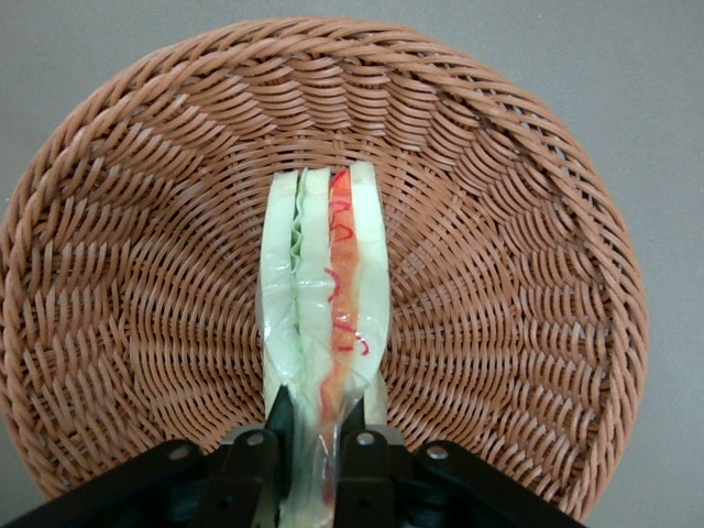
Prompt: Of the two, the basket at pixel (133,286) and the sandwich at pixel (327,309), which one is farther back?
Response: basket

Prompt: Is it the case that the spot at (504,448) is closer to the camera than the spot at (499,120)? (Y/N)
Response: N

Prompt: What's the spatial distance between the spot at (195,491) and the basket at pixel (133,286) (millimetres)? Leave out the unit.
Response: 153

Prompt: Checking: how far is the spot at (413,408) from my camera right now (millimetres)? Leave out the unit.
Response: 238

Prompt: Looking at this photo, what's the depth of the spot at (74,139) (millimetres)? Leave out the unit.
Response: 170

